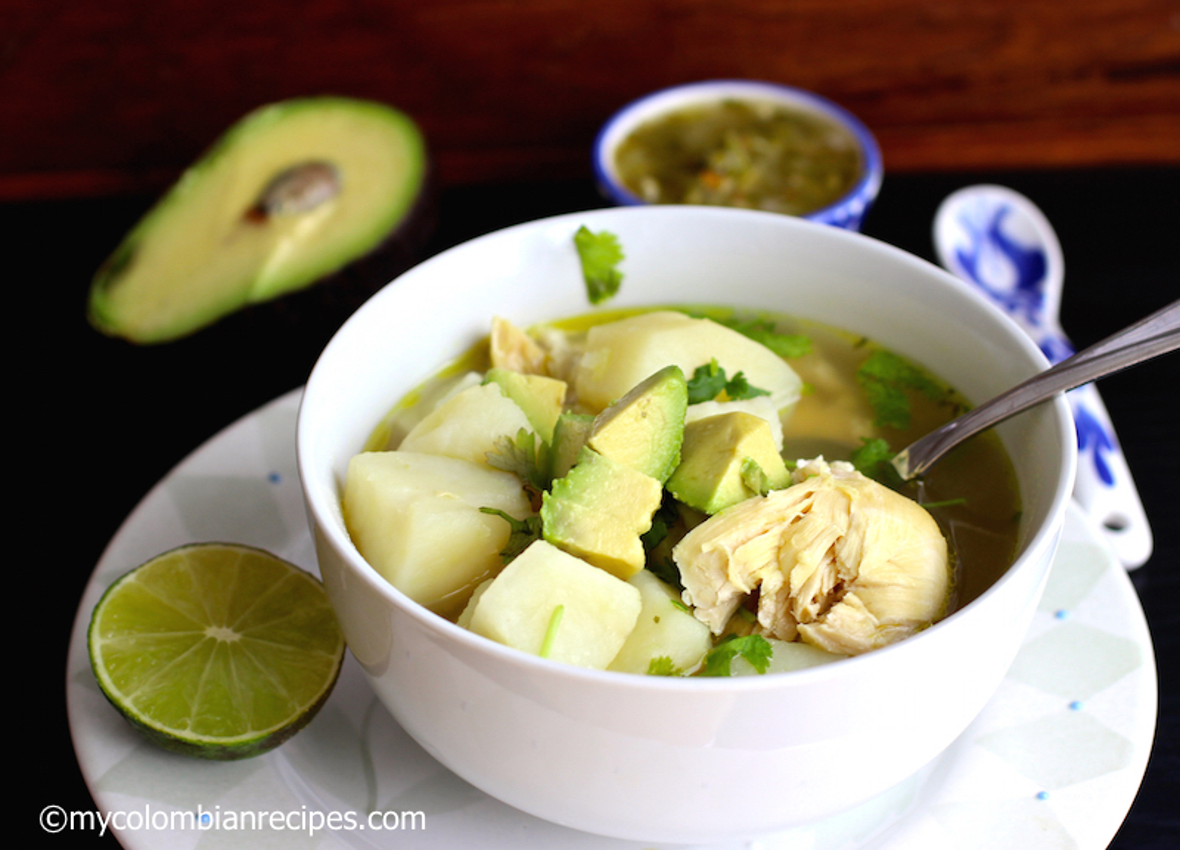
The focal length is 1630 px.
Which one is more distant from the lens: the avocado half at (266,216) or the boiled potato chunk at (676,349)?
avocado half
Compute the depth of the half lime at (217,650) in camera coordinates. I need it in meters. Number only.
0.295
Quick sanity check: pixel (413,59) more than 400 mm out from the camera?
Yes
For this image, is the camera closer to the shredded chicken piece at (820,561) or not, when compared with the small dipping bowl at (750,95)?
Yes
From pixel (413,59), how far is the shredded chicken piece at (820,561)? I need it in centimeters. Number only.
27.9
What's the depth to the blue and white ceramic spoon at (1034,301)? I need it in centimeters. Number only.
42.0
